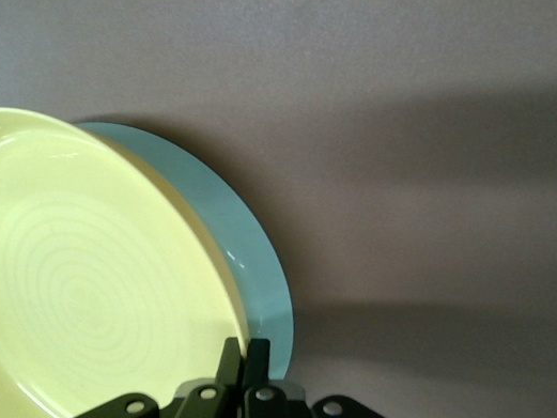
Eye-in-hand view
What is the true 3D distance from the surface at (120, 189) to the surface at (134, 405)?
about 8 cm
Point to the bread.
I can't tell, because I don't see any bread.
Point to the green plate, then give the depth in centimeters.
(260, 277), 17 cm
